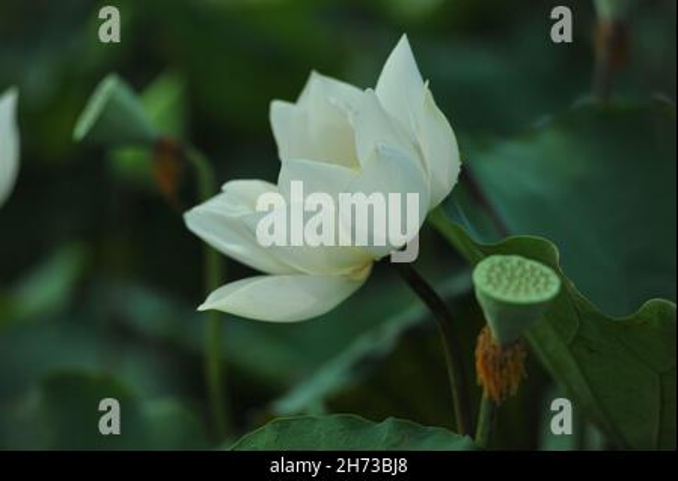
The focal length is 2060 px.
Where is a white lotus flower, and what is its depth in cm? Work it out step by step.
Position in the image: (330, 166)
Opposite edges: (222, 308), (424, 82)
Size in pixels = sqrt((424 - 222)^2 + (308 - 82)^2) = 303 px
Physical size: about 18.5 cm
Distance from the camera = focal length * physical size / size in pixels = 2060 * 18.5 / 303 = 125.8 cm
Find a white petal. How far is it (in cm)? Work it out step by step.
Position in the image: (284, 296)
Opposite edges: (199, 308), (359, 287)
Size in pixels = sqrt((359 - 199)^2 + (308 - 287)^2) = 161 px
Physical size: about 9.8 cm
Distance from the camera = focal length * physical size / size in pixels = 2060 * 9.8 / 161 = 125.4 cm
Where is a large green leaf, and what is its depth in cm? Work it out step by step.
Position in the image: (350, 436)
Opposite edges: (244, 436), (470, 442)
Size in pixels = sqrt((470 - 244)^2 + (442 - 436)^2) = 226 px
Physical size: about 13.9 cm
Distance from the camera = focal length * physical size / size in pixels = 2060 * 13.9 / 226 = 126.7 cm
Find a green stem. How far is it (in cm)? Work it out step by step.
Position in the image: (213, 317)
Opposite edges: (198, 151), (222, 438)
Size in pixels = sqrt((222 - 198)^2 + (438 - 151)^2) = 288 px
Physical size: about 22.0 cm
Distance from the camera = focal length * physical size / size in pixels = 2060 * 22.0 / 288 = 157.4 cm
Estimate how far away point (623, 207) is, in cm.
154.2
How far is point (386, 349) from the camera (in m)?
1.632
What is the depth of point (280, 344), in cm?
212.5
